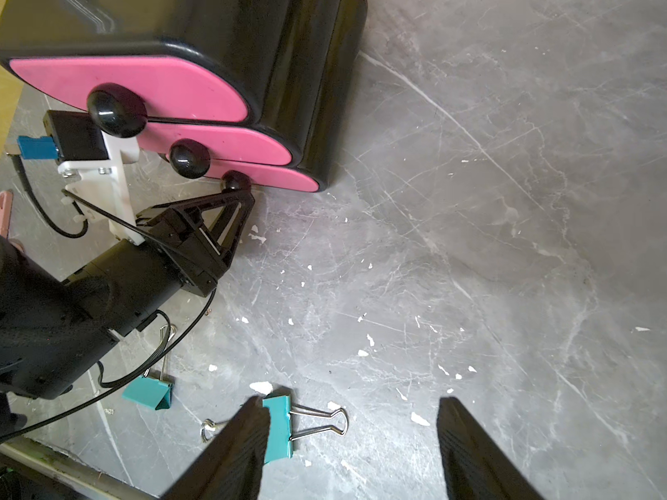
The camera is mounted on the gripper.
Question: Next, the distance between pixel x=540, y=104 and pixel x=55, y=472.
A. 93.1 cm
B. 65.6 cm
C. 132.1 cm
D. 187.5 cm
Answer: B. 65.6 cm

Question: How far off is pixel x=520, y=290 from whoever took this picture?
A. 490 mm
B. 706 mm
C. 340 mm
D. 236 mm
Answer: D. 236 mm

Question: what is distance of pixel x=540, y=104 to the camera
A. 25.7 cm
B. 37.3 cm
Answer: A. 25.7 cm

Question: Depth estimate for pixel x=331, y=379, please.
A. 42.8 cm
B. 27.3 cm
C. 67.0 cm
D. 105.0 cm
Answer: B. 27.3 cm

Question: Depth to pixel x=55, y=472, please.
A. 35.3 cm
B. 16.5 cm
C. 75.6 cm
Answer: A. 35.3 cm

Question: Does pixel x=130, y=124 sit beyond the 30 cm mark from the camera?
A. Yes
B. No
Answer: B. No

